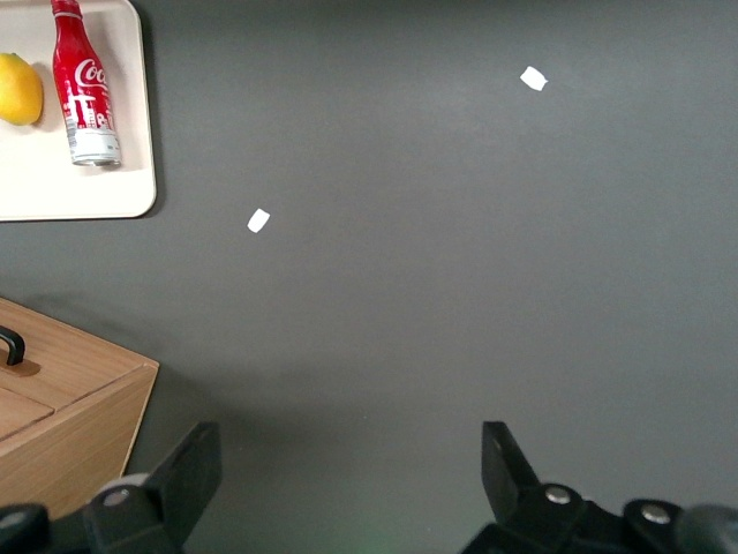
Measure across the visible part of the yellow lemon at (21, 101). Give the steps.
True size ≈ 7.8 cm
Edges: (21, 58), (21, 125)
Size in pixels = 125 - 58 = 67 px
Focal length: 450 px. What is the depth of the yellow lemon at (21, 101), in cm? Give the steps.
Depth = focal length * true size / size in pixels = 450 * 7.8 / 67 = 52.4 cm
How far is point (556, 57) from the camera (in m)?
0.528
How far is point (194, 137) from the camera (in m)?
0.561
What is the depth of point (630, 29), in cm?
52.1
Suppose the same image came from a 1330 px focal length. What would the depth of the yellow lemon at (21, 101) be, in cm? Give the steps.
Depth = focal length * true size / size in pixels = 1330 * 7.8 / 67 = 154.8 cm
